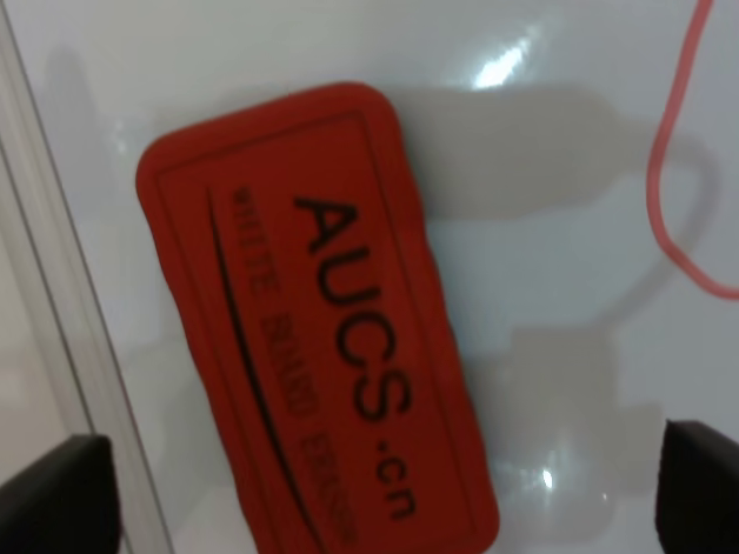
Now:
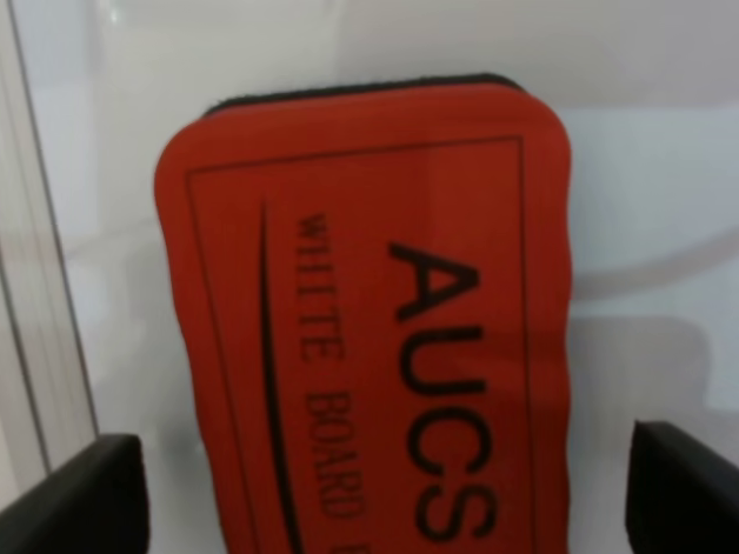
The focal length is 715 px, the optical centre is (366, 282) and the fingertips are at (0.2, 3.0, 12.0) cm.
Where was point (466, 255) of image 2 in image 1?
[345, 198]
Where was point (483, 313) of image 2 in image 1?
[365, 237]
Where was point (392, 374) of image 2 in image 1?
[315, 294]
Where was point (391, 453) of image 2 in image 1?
[327, 355]
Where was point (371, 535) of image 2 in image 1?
[326, 424]
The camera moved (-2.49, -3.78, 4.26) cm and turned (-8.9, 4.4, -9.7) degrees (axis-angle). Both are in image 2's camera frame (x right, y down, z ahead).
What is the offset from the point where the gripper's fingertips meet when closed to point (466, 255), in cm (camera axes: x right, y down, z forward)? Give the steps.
Same point in image 1: (345, 198)
Lens distortion: small
Corrected for the turn = (345, 198) rotated by (8.9, -4.4, 9.7) degrees = (313, 75)
Parallax in y = 75 − 255 = -180 px
Pixels from centre = 75 − 282 = -207 px
Depth = (focal length × move down − pixels from centre × move ahead) ÷ parallax = (715 × (-3.78) − (-207) × 4.26) ÷ (-180) = (-2702.7 − (-881.82)) ÷ (-180) = -1820.88 ÷ (-180) = 10.1 cm
Right of the camera = (x − centre x) × depth ÷ focal length = (466 − 366) × 10.1 ÷ 715 = 1.4 cm
Down from the camera = (y − centre y) × depth ÷ focal length = (255 − 282) × 10.1 ÷ 715 = -0.4 cm
Offset = (right, down, depth) − fingertips = (1.4, -0.4, 10.1) − (0.2, 3.0, 12.0) = (1.2, -3.4, -1.9) cm
Would closing now pinch that exact spot? no
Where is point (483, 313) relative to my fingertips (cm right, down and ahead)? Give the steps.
Same point in image 1: (365, 237)
Lens distortion: small
Corrected for the turn = (365, 237) rotated by (8.9, -4.4, 9.7) degrees = (327, 119)
Parallax in y = 119 − 313 = -194 px
Pixels from centre = 119 − 282 = -163 px
Depth = (focal length × move down − pixels from centre × move ahead) ÷ parallax = (715 × (-3.78) − (-163) × 4.26) ÷ (-194) = (-2702.7 − (-694.38)) ÷ (-194) = -2008.32 ÷ (-194) = 10.4 cm
Right of the camera = (x − centre x) × depth ÷ focal length = (483 − 366) × 10.4 ÷ 715 = 1.7 cm
Down from the camera = (y − centre y) × depth ÷ focal length = (313 − 282) × 10.4 ÷ 715 = 0.5 cm
Offset = (right, down, depth) − fingertips = (1.7, 0.5, 10.4) − (0.2, 3.0, 12.0) = (1.5, -2.5, -1.6) cm
Would closing now pinch that exact spot? no
